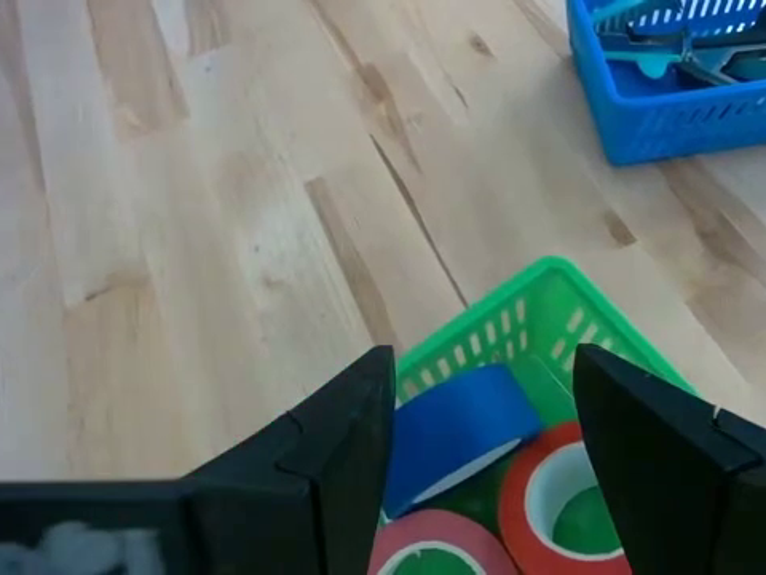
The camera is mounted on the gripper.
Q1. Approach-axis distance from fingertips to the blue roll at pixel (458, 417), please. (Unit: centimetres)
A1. Close to 4 cm.

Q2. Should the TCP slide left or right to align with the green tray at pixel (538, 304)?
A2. I'd say right.

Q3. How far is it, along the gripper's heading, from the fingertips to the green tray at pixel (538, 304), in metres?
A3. Around 0.08 m to go.

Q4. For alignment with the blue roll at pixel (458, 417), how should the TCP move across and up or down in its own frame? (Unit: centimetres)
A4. Move 1 cm to the left and 4 cm down.

